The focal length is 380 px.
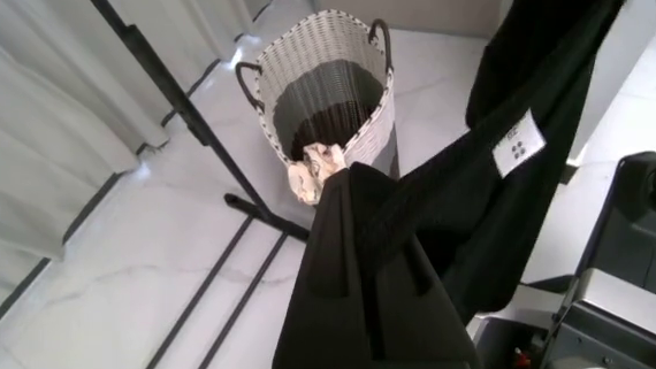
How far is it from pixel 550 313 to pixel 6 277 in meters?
1.590

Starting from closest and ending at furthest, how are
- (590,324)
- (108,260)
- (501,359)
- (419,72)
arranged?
(590,324) < (501,359) < (108,260) < (419,72)

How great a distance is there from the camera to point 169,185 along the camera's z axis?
1409mm

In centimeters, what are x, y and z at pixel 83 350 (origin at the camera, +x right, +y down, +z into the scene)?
(-75.2, 51.0, 112.1)

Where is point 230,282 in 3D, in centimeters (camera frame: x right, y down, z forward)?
(-30.1, 30.4, 115.0)

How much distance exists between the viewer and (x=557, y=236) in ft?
3.412

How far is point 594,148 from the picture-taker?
3.723ft

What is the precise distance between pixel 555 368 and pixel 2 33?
1478 mm

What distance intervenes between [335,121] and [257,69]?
1.283 ft

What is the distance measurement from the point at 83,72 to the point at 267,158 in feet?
2.143

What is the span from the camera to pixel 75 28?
44.67 inches

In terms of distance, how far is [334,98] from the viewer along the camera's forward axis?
48.26 inches

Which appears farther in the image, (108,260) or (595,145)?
(108,260)

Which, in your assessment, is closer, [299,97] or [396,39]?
[299,97]

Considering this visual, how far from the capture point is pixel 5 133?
112.5cm

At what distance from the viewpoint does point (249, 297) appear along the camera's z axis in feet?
3.642

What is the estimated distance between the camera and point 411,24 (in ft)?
5.194

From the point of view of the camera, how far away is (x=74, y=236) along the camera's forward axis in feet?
4.452

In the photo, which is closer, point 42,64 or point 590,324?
point 590,324

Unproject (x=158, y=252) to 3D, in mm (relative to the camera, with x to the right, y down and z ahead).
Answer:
(-578, 232, 1258)

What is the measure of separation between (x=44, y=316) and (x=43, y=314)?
12 millimetres

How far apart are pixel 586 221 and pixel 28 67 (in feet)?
5.503

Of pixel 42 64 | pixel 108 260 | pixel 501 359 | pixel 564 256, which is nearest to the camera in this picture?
pixel 501 359
